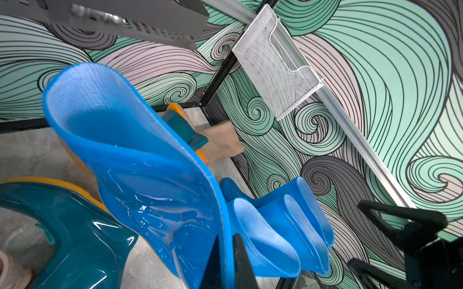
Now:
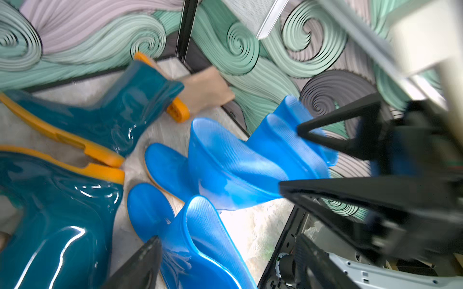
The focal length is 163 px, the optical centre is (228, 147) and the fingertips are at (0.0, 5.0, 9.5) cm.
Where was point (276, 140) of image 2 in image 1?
[288, 217]
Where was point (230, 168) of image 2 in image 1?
[250, 237]
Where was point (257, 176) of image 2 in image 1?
[270, 249]
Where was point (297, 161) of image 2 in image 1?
[303, 238]
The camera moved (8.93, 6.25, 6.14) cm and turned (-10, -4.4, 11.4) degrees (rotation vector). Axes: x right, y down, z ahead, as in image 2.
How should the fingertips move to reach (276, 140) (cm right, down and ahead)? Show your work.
Match in image 1: (288, 217)
Lens distortion: small, but non-square pixels can throw off triangulation
Depth by eye ≈ 29.2 cm
Right of the camera ≈ 8.6 cm
Down from the camera ≈ -1.1 cm
Offset = (right, down, depth) - fingertips = (8.6, -1.1, 29.2) - (0.0, 5.0, 9.5) = (8.6, -6.1, 19.7) cm
Between the fingers? no
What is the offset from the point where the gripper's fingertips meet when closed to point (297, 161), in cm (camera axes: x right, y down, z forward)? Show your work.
Match in image 1: (303, 238)
Lens distortion: small, but non-square pixels can throw off triangulation
Depth by eye ≈ 29.2 cm
Right of the camera ≈ 12.5 cm
Down from the camera ≈ 2.3 cm
Offset = (right, down, depth) - fingertips = (12.5, 2.3, 29.2) - (0.0, 5.0, 9.5) = (12.5, -2.7, 19.7) cm
Between the fingers? no
